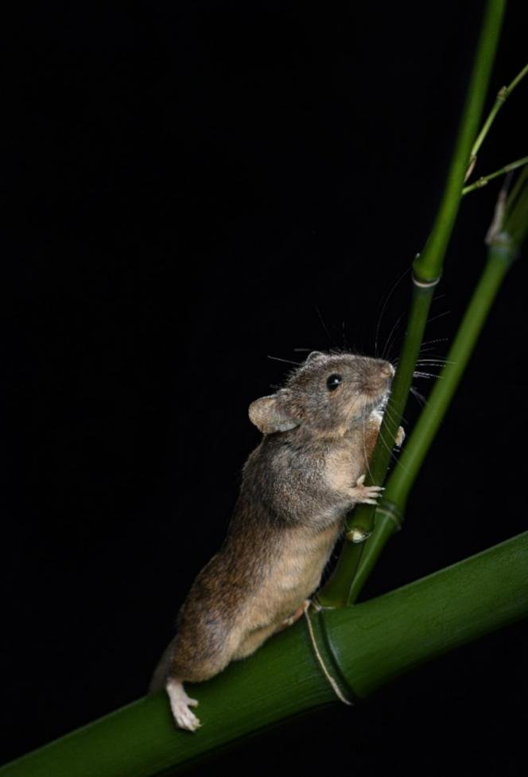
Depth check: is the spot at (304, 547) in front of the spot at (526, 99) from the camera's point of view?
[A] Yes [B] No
A
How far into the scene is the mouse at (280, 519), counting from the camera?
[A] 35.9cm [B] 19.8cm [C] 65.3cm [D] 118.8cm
A
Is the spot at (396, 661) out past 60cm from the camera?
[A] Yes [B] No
B
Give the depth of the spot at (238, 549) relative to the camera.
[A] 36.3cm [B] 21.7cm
A
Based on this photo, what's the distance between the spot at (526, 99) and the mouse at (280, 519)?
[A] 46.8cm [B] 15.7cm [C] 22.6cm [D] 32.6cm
B
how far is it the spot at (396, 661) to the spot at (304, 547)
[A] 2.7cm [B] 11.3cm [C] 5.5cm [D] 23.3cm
C
